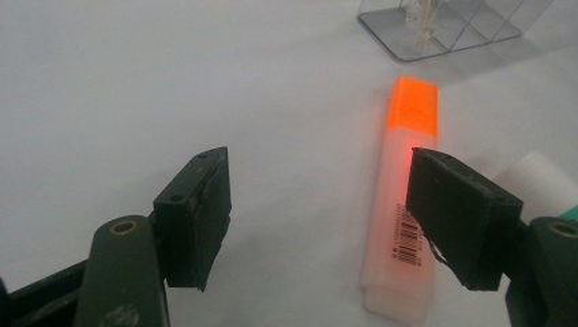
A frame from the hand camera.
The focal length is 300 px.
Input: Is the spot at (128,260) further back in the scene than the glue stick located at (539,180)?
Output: no
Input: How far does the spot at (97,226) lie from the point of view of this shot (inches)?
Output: It's about 5 inches away.
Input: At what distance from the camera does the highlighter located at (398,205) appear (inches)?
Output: It's 5 inches away.
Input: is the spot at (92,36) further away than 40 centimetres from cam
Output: no
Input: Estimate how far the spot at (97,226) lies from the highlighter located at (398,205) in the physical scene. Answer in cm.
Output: They're about 12 centimetres apart.
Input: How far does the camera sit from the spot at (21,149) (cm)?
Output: 13 centimetres from the camera.
